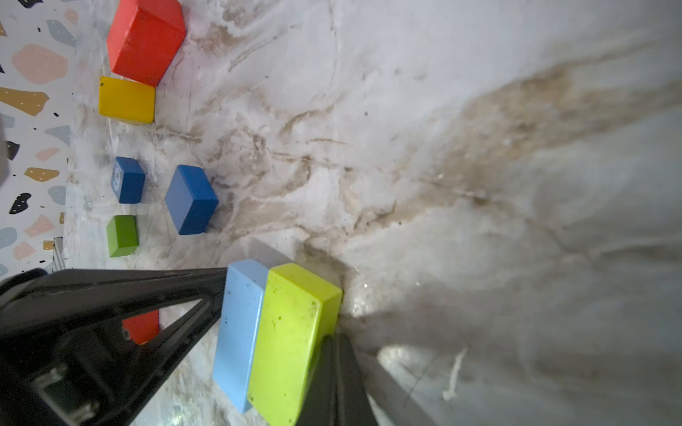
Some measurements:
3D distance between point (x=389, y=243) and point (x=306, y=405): 2.0 inches
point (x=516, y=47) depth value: 2.6 inches
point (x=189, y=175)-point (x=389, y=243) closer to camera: point (x=389, y=243)
